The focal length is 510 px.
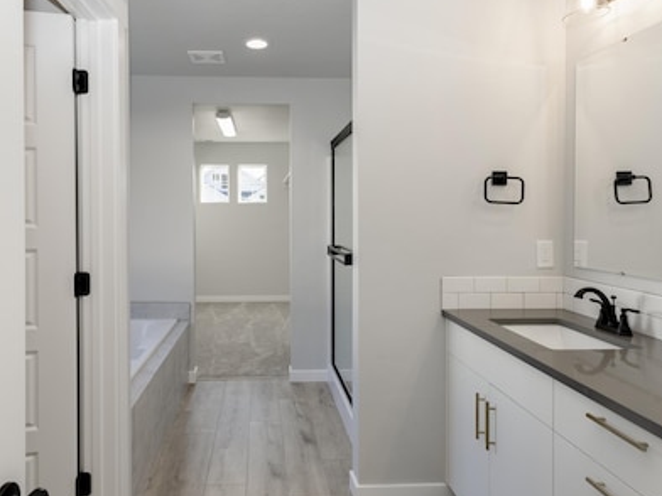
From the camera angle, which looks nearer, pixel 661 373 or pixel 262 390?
pixel 661 373

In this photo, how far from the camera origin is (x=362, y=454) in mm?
2433

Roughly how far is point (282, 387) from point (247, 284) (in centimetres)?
415

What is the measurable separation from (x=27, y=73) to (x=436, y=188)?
1.73 m

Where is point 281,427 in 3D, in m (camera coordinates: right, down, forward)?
(-0.33, 1.14, 3.28)

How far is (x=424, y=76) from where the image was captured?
236 cm

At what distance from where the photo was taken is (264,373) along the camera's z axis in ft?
14.4

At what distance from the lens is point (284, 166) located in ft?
26.2

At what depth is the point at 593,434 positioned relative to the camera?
141 cm

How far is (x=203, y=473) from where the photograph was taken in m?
2.67

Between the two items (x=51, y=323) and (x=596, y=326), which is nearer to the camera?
(x=51, y=323)

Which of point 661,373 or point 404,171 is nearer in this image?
point 661,373

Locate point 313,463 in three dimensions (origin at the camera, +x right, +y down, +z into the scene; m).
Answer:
(-0.11, 1.17, 2.83)

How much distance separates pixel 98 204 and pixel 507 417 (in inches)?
63.6

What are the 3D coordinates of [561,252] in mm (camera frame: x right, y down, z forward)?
(1056, 15, 2497)

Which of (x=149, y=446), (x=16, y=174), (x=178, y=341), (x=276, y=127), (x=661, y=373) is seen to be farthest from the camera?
(x=276, y=127)

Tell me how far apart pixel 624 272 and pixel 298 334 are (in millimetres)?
2567

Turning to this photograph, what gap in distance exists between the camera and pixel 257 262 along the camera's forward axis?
807cm

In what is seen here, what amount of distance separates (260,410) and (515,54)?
267 centimetres

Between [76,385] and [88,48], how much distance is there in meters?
1.21

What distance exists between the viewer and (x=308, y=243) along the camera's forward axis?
411 centimetres

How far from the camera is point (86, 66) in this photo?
1748mm

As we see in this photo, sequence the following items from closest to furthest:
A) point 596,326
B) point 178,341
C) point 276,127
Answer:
point 596,326 → point 178,341 → point 276,127
